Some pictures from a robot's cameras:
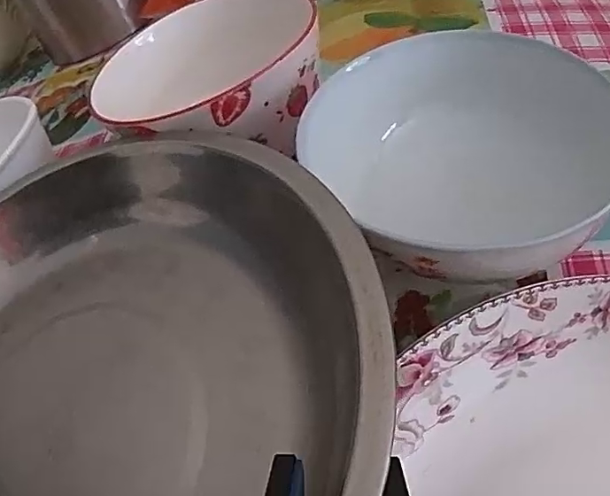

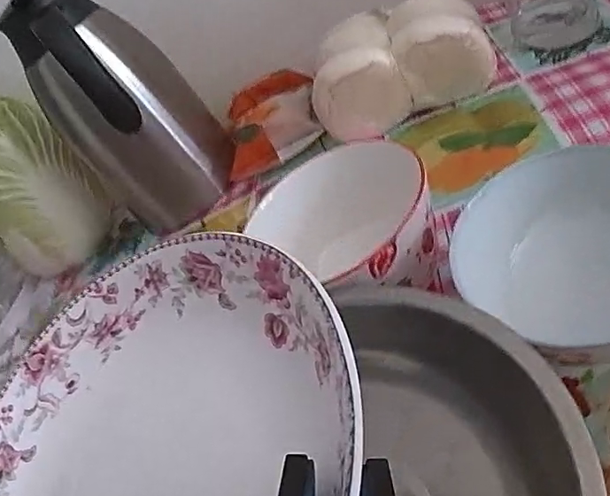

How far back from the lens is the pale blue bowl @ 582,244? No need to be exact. 23 centimeters
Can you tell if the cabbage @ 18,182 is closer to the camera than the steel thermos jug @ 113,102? no
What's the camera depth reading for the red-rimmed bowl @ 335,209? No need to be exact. 34 centimeters
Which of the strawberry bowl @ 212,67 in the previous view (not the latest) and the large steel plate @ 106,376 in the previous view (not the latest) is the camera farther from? the strawberry bowl
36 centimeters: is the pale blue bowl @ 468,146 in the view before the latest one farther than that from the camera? no
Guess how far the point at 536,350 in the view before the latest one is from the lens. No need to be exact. 16 centimeters
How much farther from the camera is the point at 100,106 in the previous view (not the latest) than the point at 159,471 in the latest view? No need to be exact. 6 centimeters
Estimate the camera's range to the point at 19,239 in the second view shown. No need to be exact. 53 centimeters
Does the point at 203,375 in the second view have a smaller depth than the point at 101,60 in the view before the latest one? yes
